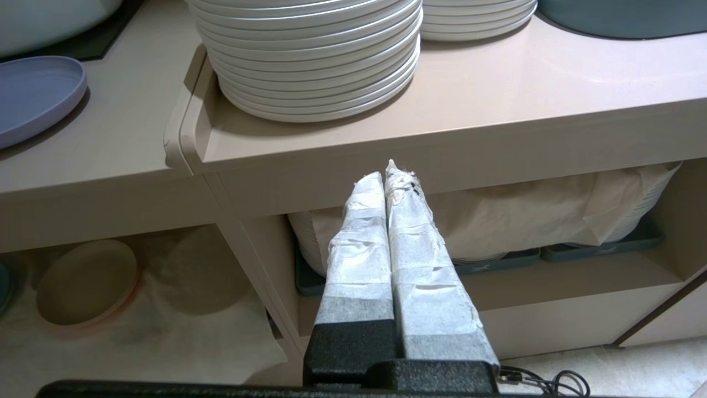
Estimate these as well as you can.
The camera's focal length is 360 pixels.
<question>How far away from the viewer does the pink-rimmed beige plate @ (85, 281) sit? Report lengths in cm.</question>
<answer>73.9 cm</answer>
<question>The pink-rimmed beige plate @ (85, 281) and point (111, 38): distance? Report lengths in cm.</question>
<answer>50.6 cm</answer>
<question>What's the distance from my viewpoint to point (66, 152)? Report lengths in cm.</question>
<answer>36.1 cm</answer>
<question>For this image, is the camera closer to point (569, 257) or not, when compared with point (70, 51)? Reply YES or NO.</question>
<answer>NO</answer>
<question>ok so point (111, 38) and point (640, 77), which one is further away from the camera in this shot</question>
<answer>Point (111, 38)</answer>
